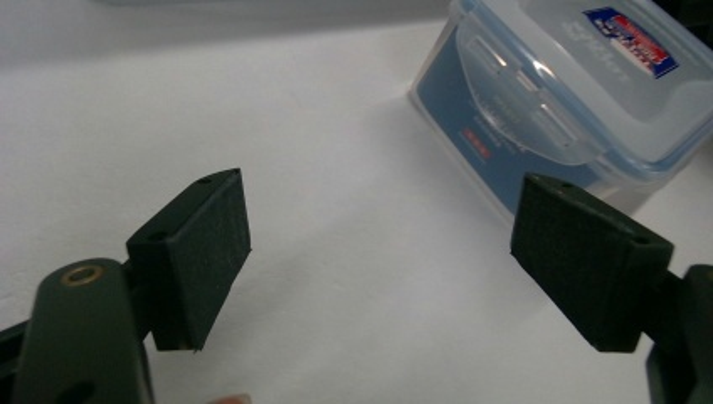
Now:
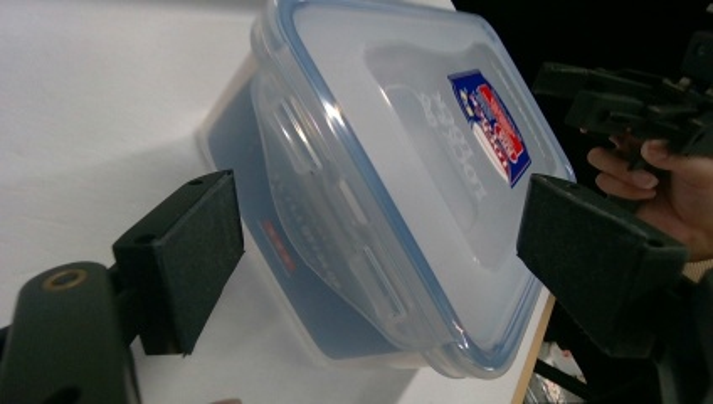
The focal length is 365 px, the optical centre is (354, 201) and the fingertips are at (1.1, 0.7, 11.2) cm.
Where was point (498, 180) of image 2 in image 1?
[641, 73]
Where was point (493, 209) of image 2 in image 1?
[641, 88]
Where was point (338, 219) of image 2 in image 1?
[519, 95]
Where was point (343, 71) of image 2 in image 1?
[512, 11]
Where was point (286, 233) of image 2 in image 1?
[483, 128]
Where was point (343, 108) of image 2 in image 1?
[514, 32]
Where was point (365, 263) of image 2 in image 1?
[544, 115]
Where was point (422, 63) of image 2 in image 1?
[563, 4]
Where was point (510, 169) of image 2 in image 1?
[653, 67]
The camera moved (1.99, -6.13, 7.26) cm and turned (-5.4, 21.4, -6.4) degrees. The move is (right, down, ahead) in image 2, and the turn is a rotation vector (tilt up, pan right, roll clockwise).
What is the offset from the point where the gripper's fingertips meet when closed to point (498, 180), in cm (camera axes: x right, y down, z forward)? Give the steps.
In image 1: (641, 73)
Lens distortion: small
Corrected for the turn = (641, 73) rotated by (5.4, -21.4, 6.4) degrees = (481, 82)
Parallax in y = 82 - 180 = -98 px
Pixels from centre = 82 - 201 = -119 px
Depth = (focal length * move down - pixels from centre * move ahead) / parallax = (365 * (-6.13) - (-119) * 7.26) / (-98) = (-2237.45 - (-863.94)) / (-98) = -1373.51 / (-98) = 14.0 cm
Right of the camera = (x - centre x) * depth / focal length = (498 - 354) * 14.0 / 365 = 5.5 cm
Down from the camera = (y - centre y) * depth / focal length = (180 - 201) * 14.0 / 365 = -0.8 cm
From the fingertips = (right, down, depth) - fingertips = (5.5, -0.8, 14.0) - (1.1, 0.7, 11.2) = (4.4, -1.5, 2.8) cm
Would the fingertips close on that exact spot? no
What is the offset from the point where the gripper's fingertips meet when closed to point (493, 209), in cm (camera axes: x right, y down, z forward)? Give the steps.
In image 1: (641, 88)
Lens distortion: small
Corrected for the turn = (641, 88) rotated by (5.4, -21.4, 6.4) degrees = (479, 95)
Parallax in y = 95 - 209 = -114 px
Pixels from centre = 95 - 201 = -106 px
Depth = (focal length * move down - pixels from centre * move ahead) / parallax = (365 * (-6.13) - (-106) * 7.26) / (-114) = (-2237.45 - (-769.56)) / (-114) = -1467.89 / (-114) = 12.9 cm
Right of the camera = (x - centre x) * depth / focal length = (493 - 354) * 12.9 / 365 = 4.9 cm
Down from the camera = (y - centre y) * depth / focal length = (209 - 201) * 12.9 / 365 = 0.3 cm
From the fingertips = (right, down, depth) - fingertips = (4.9, 0.3, 12.9) - (1.1, 0.7, 11.2) = (3.8, -0.4, 1.7) cm
Would the fingertips close on that exact spot? no
